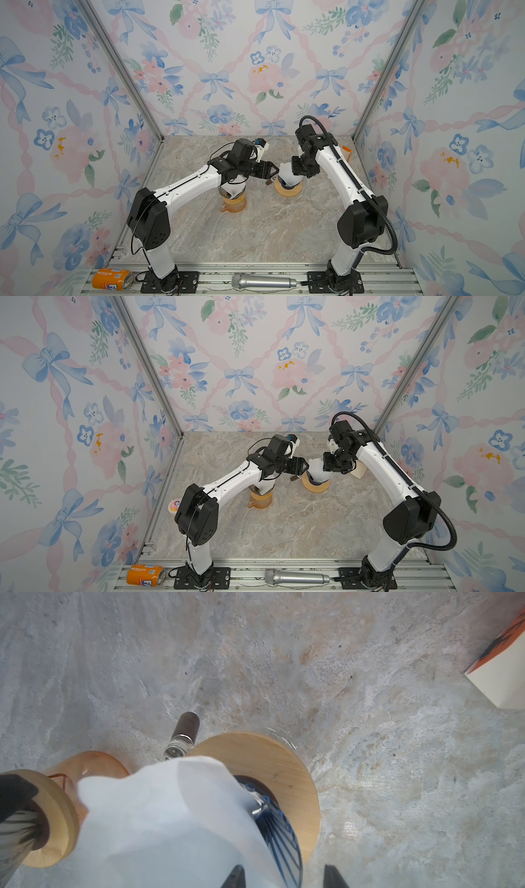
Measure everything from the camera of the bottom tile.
quick one: wrist camera frame, up or down for the fingers to point at the round wooden collar at x=279, y=766
1. down
2. up
2. up
left/right distance from the fingertips to the round wooden collar at x=279, y=766
(in metres)
Left by 0.002 m
How far does the TCP still need to travel forward to reach the level of the round wooden collar at x=279, y=766?
1. 0.122 m
2. 0.072 m
2. 0.072 m
